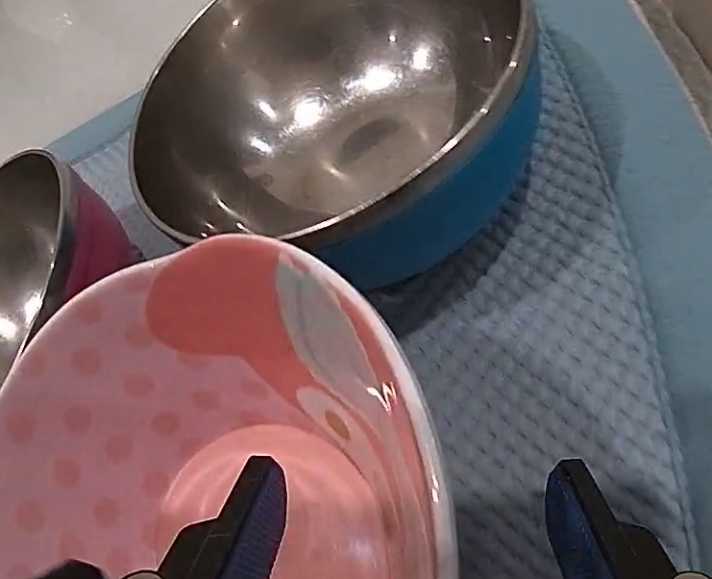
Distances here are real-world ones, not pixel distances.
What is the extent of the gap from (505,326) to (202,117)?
11.4 cm

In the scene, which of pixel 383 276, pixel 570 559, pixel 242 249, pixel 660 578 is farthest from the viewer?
pixel 383 276

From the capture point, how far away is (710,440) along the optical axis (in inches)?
4.91

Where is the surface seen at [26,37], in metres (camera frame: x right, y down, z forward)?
(-0.324, -0.247, 0.476)

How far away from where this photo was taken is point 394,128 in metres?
0.188

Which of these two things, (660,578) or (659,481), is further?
(659,481)

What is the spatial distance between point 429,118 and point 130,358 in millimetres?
114

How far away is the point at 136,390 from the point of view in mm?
161

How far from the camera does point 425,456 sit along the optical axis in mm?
78

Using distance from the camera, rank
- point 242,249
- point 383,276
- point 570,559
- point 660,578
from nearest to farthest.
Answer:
point 660,578, point 570,559, point 242,249, point 383,276

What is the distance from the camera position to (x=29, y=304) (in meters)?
0.228

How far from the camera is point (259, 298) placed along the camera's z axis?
131mm

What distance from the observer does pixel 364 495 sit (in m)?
0.155

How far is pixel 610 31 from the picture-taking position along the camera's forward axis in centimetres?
18.3

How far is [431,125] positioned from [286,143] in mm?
48

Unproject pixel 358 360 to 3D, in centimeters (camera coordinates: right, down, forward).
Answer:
(0.0, 1.2, 10.4)

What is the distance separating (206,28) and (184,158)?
0.048m

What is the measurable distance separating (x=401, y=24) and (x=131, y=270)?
4.28 inches

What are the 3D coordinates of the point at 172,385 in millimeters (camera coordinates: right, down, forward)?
(-53, 27, 162)

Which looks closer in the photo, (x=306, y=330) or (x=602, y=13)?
(x=306, y=330)

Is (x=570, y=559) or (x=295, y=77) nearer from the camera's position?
(x=570, y=559)

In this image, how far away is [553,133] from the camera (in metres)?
0.179

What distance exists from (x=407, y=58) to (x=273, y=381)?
0.107 m
